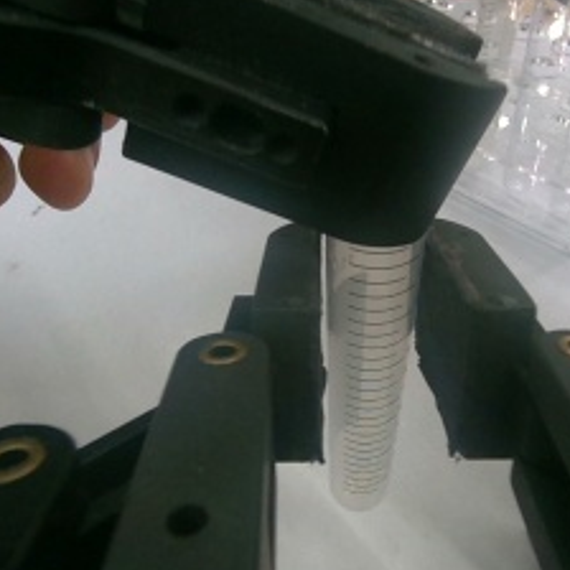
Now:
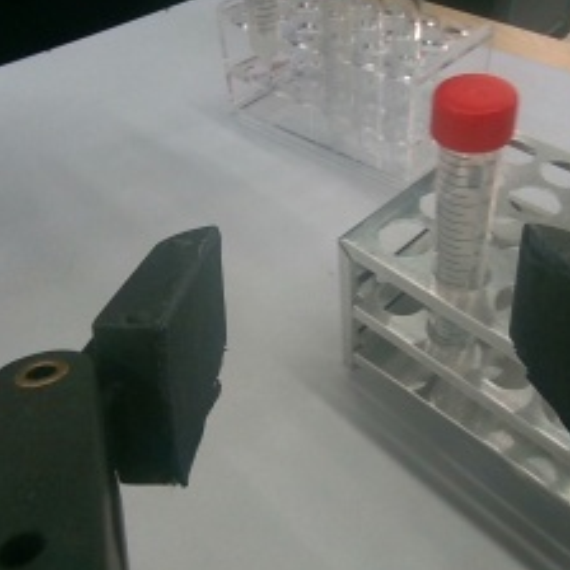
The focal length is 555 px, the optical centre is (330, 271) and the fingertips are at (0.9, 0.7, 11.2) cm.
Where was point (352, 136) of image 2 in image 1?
[494, 174]
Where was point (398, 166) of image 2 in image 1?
[556, 217]
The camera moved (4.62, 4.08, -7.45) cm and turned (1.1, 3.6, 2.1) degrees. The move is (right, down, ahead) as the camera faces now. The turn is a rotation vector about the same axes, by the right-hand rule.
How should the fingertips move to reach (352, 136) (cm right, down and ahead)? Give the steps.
Match in image 1: (494, 174)
Lens distortion: small
Corrected for the turn = (494, 174) rotated by (-1.1, -3.6, -2.1) degrees = (453, 181)
Shift in x = 453 − 352 = 101 px
Pixels from centre = 453 − 330 = 123 px
Depth = (focal length × move right − pixels from centre × move ahead) / shift = (555 × 4.62 − 123 × (-7.45)) / 101 = (2564.1 − (-916.35)) / 101 = 3480.45 / 101 = 34.5 cm
Right of the camera = (x − centre x) × depth / focal length = (352 − 330) × 34.5 / 555 = 1.4 cm
Down from the camera = (y − centre y) × depth / focal length = (136 − 271) × 34.5 / 555 = -8.4 cm
From the fingertips = (right, down, depth) − fingertips = (1.4, -8.4, 34.5) − (0.9, 0.7, 11.2) = (0.5, -9.1, 23.3) cm
If I closed now, would that point be between the fingertips? no
